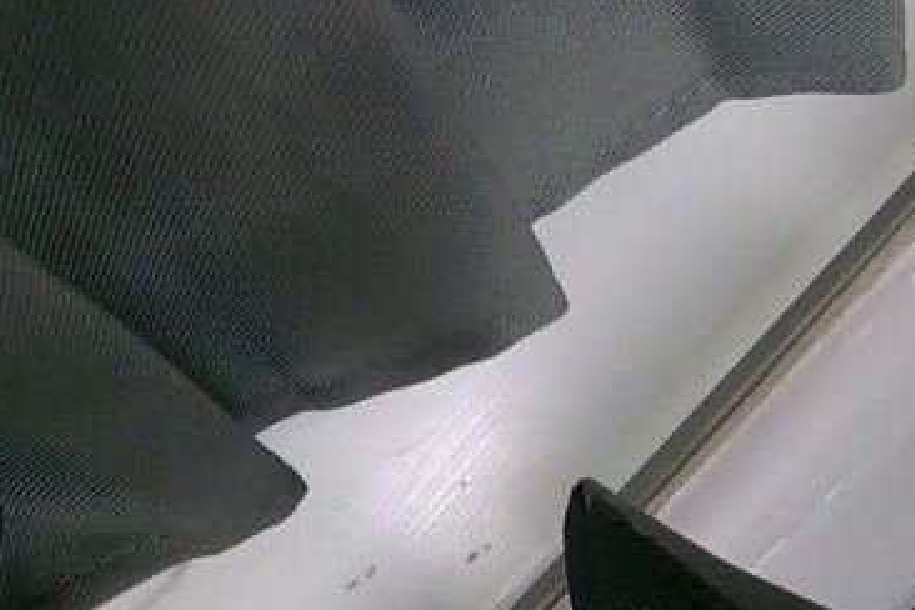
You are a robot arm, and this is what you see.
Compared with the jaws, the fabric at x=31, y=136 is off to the left.
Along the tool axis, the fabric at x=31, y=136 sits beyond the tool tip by 0.7 cm.
